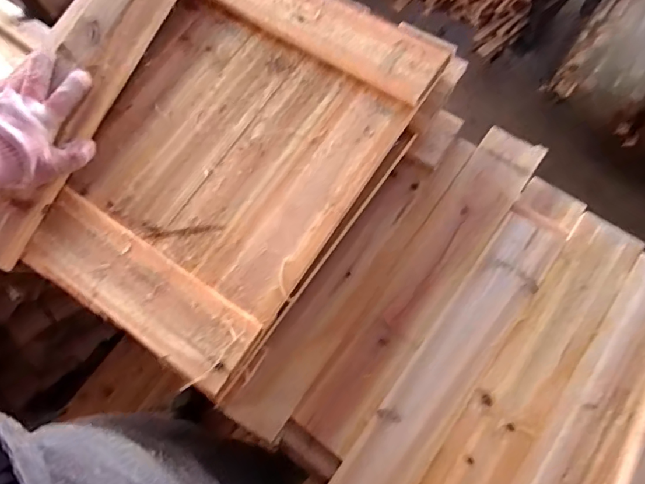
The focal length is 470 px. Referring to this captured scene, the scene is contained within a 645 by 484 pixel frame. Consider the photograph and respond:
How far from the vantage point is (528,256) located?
607 millimetres

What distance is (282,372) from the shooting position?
1.921 ft

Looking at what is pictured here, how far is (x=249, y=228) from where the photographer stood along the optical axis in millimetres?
538

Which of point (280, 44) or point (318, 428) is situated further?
point (280, 44)

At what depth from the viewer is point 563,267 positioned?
1.964ft

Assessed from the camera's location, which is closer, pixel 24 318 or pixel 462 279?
pixel 462 279

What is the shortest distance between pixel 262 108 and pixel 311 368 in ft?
1.084

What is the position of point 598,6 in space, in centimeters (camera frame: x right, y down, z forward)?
(110.8, -94.4, 187.9)

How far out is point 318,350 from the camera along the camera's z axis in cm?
59.1

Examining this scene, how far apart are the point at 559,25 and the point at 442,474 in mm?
2602

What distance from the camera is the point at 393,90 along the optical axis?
1.878 ft

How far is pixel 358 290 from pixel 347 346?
0.073m

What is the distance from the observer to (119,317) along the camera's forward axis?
1.646ft

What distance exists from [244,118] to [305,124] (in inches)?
3.09

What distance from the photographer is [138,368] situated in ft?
4.380

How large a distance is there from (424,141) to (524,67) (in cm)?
222.4

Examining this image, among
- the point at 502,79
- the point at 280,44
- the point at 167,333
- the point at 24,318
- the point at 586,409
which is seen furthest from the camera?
the point at 502,79

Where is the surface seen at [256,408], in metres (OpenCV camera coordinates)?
(-0.081, 0.204, 0.573)

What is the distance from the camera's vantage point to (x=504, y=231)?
0.619 meters

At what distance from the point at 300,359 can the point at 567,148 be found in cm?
223.1

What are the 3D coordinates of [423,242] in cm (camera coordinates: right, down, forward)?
(13.4, 0.0, 62.1)

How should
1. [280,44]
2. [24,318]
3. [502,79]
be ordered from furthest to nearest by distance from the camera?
[502,79] → [24,318] → [280,44]
